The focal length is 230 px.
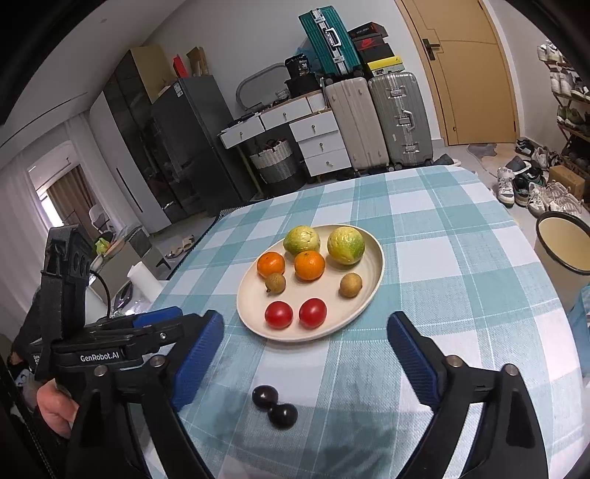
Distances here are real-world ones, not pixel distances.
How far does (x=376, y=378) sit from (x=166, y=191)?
332.6cm

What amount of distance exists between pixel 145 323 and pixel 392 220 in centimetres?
37.4

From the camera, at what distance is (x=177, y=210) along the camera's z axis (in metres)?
2.813

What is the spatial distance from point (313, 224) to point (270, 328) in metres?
0.240

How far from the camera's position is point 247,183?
2.344 meters

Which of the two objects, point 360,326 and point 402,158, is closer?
point 360,326

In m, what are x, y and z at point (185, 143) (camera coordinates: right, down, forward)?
(-1.288, -1.197, 1.960)

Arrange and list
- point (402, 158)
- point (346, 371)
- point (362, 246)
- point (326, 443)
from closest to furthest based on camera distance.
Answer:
point (326, 443) → point (346, 371) → point (362, 246) → point (402, 158)

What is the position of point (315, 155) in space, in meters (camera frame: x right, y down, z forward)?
(0.084, -0.885, 1.884)

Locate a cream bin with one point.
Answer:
(564, 240)

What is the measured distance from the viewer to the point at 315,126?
170.6 cm

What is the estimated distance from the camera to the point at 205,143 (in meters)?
1.924

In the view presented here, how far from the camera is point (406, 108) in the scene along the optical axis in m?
1.381

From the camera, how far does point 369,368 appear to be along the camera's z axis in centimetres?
19.2

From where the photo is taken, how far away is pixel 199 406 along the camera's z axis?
0.680 feet

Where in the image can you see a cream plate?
(372, 272)

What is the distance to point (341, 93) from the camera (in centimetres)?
145.9

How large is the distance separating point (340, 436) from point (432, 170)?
527 millimetres

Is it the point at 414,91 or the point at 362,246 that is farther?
the point at 414,91
